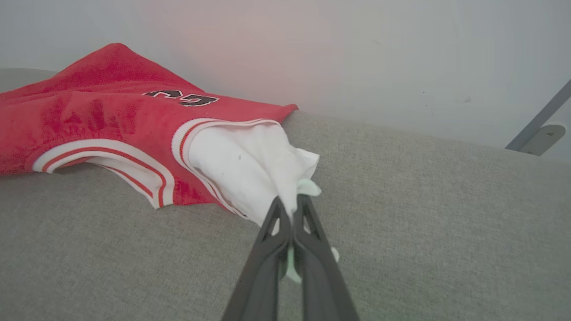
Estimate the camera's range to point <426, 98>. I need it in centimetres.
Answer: It's 42.9 cm away.
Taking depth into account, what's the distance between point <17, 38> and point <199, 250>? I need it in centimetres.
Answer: It comes to 68.6 cm.
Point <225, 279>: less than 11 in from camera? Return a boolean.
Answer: True
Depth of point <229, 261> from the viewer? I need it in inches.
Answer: About 7.8 in from the camera.
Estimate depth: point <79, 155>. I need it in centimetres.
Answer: I'd estimate 22.4 cm.
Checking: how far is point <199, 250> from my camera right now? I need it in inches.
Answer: It's about 8.1 in away.
